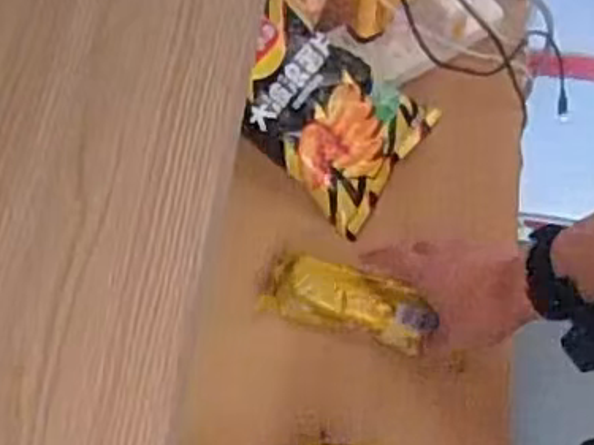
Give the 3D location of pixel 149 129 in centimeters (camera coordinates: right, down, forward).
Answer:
(-6.9, -4.4, 43.3)

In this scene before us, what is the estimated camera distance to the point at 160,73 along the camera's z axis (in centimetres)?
44.5

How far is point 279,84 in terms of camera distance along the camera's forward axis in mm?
752

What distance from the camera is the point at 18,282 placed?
0.403m

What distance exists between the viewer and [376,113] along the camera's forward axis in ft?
2.499

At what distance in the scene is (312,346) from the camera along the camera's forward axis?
79.6cm

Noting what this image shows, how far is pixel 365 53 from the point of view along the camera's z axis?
81.6 centimetres

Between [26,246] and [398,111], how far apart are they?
0.417 meters

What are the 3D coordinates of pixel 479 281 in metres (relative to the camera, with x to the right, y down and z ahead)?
(0.128, 0.041, 0.635)

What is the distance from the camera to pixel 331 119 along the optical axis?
0.762m

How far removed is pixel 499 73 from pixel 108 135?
1.593 feet

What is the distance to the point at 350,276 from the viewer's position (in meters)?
0.724

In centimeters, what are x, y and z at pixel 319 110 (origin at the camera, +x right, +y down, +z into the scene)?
(1.9, -9.4, 76.0)

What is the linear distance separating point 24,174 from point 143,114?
61mm

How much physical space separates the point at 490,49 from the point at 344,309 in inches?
11.41

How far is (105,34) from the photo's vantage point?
450mm
